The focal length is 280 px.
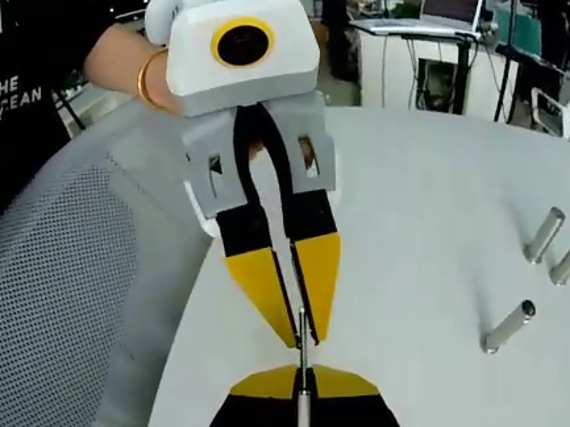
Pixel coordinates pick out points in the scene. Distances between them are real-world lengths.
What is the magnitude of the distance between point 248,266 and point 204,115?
0.085m

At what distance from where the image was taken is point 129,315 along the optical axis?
0.232m

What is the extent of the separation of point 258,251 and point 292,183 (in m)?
0.035

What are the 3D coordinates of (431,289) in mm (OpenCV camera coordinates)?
(125, 62, 208)

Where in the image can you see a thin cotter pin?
(303, 353)

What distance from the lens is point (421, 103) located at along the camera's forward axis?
2.072 meters

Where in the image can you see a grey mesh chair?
[37, 303]

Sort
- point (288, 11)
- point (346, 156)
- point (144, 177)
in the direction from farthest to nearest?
point (346, 156) → point (144, 177) → point (288, 11)

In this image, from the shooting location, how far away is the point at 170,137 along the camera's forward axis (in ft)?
0.967

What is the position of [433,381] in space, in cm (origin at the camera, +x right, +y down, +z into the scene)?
(10.7, 11.7, 15.1)

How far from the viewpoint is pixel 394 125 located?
0.434 meters

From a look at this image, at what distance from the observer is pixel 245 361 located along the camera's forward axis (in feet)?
0.607

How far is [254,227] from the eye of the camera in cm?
11.9

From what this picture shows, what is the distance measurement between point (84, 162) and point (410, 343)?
1.061 ft

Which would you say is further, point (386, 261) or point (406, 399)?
point (386, 261)

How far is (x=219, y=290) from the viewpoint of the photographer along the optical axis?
237 millimetres

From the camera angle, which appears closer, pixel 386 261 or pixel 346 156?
pixel 386 261

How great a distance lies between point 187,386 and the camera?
172mm

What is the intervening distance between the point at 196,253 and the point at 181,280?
0.037m
